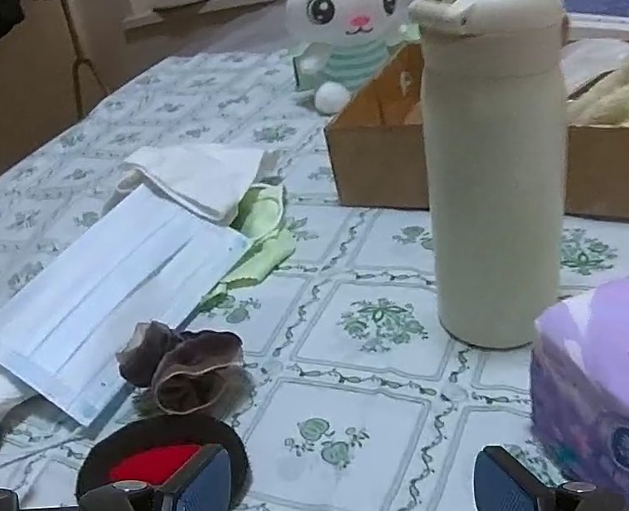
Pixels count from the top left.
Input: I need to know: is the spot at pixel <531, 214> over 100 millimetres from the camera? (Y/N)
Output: Y
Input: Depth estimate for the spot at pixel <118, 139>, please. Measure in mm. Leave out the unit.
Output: 692
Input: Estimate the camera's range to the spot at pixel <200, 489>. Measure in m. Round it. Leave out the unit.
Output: 0.11
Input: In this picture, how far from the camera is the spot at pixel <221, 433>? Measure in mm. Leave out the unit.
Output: 281
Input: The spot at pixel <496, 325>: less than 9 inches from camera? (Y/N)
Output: N
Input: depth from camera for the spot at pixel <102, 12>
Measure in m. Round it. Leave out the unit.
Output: 1.70
